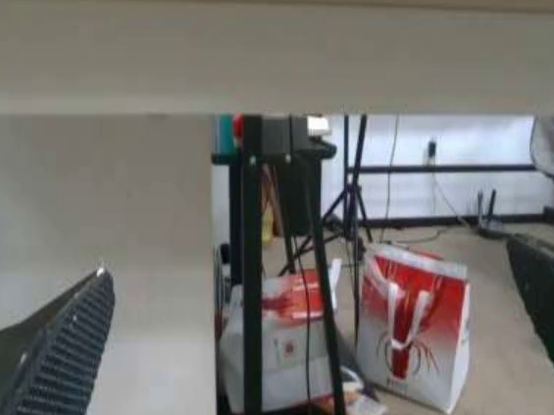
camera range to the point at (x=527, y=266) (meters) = 0.11
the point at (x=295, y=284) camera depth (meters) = 1.26
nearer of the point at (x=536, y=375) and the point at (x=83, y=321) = point at (x=83, y=321)
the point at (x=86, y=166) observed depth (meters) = 0.79
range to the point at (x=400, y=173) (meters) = 3.01
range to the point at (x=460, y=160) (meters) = 3.12
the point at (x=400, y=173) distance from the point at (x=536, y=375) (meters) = 1.59
